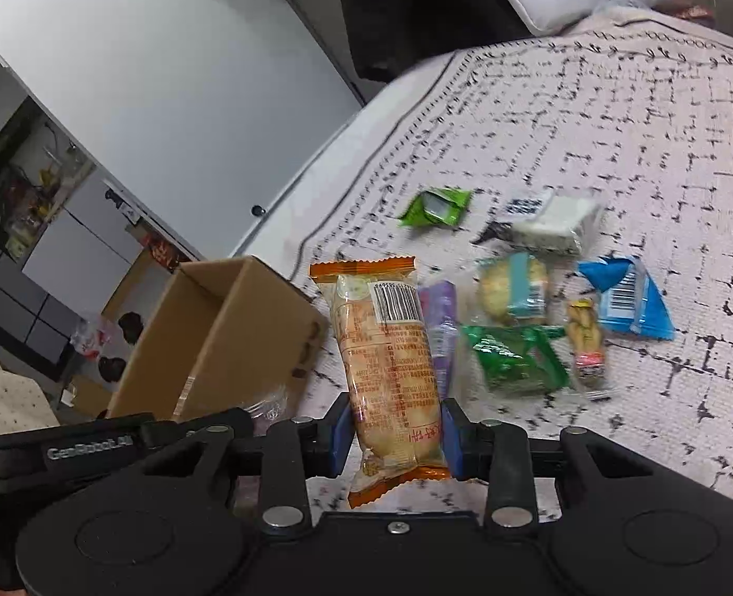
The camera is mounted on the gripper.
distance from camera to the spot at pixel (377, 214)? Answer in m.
0.371m
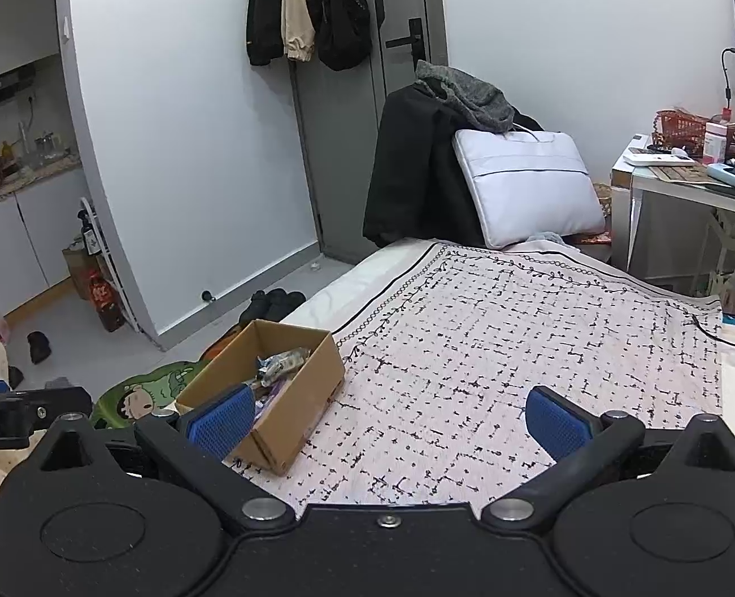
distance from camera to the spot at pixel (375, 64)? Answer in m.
1.339m
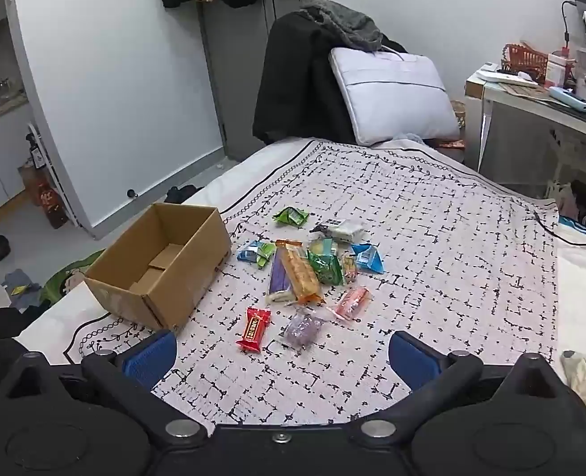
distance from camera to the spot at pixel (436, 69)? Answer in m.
0.940m
